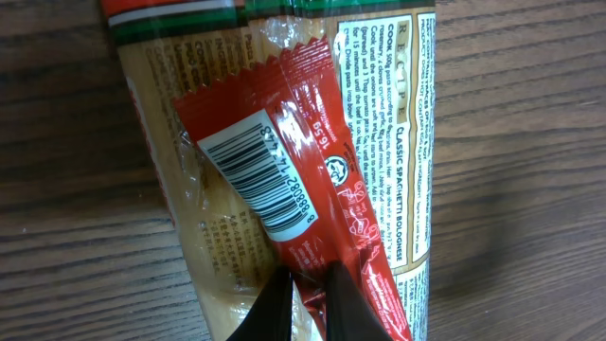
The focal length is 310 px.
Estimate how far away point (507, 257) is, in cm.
17.0
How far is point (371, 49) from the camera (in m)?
0.070
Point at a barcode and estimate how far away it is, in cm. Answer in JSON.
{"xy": [244, 151], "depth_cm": 6.8}
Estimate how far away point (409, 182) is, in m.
0.088
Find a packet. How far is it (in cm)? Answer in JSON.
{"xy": [268, 143], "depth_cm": 6.8}
